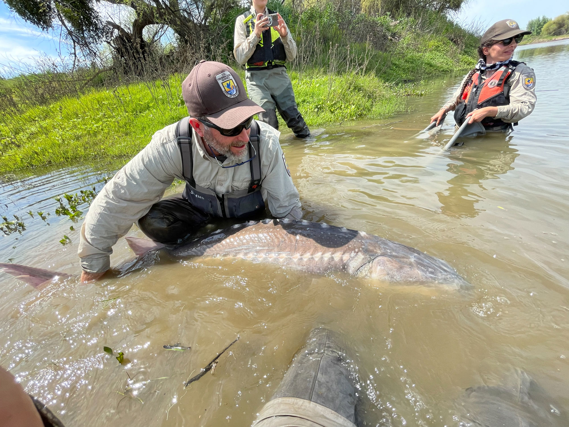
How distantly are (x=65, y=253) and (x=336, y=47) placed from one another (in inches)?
330

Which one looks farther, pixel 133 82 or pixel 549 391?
pixel 133 82

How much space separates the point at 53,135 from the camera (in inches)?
275

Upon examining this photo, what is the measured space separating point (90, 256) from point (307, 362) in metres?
1.99

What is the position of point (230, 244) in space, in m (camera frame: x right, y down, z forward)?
(-0.46, 0.26, 2.56)

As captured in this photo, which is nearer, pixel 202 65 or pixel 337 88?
pixel 202 65

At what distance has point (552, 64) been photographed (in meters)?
13.7

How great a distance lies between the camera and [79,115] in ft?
26.2

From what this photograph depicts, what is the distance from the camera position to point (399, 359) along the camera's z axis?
1.54m

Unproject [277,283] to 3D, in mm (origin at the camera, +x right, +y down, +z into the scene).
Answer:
(-51, 511, 2193)

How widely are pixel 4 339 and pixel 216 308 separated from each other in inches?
54.4

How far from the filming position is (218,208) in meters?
2.88

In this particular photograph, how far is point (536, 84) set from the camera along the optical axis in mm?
9172

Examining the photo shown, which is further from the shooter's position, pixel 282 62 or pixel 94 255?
pixel 282 62

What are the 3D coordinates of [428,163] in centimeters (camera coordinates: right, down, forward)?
(196, -67, 410)

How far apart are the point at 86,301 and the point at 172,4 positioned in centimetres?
1225

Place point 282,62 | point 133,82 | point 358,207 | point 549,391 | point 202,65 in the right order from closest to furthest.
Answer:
point 549,391
point 202,65
point 358,207
point 282,62
point 133,82

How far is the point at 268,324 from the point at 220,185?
51.9 inches

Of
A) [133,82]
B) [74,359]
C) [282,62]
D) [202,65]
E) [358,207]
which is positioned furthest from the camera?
[133,82]

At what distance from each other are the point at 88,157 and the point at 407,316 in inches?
264

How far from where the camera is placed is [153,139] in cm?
248

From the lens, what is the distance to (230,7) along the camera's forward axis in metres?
11.9

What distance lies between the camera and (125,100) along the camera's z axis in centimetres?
805
